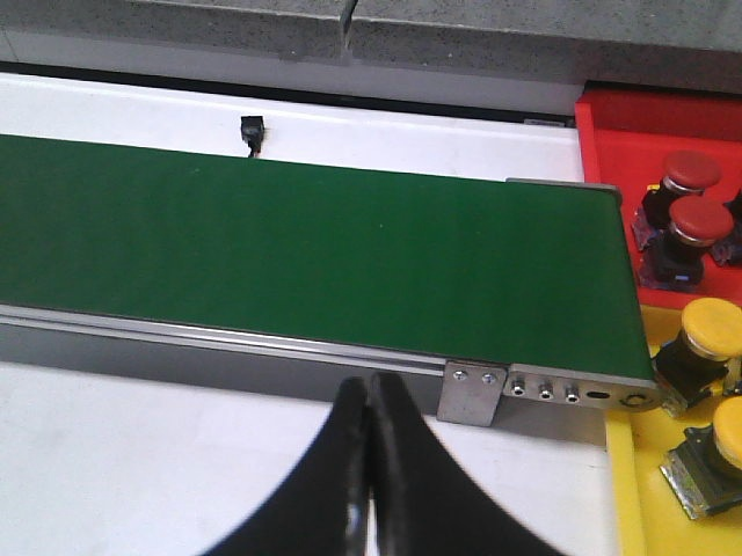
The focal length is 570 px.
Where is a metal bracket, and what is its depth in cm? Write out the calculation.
Pixel: (472, 392)
Opposite edges: (442, 389), (500, 398)
Apparent span = √((500 − 442)² + (398 − 389)²) = 59 px
Physical span ≈ 3.3 cm
Depth = focal length × physical span ÷ apparent span = 570 × 3.3 ÷ 59 = 31.9 cm
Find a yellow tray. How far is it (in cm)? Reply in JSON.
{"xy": [632, 487], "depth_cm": 30.4}
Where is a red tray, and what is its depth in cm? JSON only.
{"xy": [615, 139], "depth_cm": 53.7}
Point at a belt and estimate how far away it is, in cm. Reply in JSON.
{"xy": [290, 255], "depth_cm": 35.9}
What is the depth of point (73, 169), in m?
0.415
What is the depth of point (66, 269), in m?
0.352
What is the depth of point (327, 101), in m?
0.585
